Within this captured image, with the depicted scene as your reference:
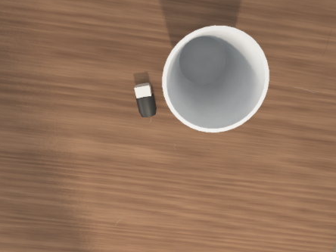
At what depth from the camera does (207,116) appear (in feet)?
0.85

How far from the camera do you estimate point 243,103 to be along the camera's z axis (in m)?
0.25

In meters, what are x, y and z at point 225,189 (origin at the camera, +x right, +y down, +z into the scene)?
(0.075, 0.083, 0.384)

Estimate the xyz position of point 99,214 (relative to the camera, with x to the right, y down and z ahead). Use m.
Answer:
(-0.091, 0.119, 0.400)

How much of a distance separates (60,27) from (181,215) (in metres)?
0.27

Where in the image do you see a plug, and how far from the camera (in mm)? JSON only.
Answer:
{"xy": [145, 100], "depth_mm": 326}

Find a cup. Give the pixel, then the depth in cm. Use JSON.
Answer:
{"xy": [216, 79], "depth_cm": 33.0}

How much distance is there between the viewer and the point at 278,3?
12.06 inches

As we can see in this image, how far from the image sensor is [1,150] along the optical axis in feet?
1.21

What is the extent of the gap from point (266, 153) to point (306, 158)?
0.05m

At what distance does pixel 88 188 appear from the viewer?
386mm

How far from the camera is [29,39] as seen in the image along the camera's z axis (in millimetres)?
323

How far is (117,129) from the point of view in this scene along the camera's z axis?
0.36 meters

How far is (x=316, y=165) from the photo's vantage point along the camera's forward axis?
1.215 ft
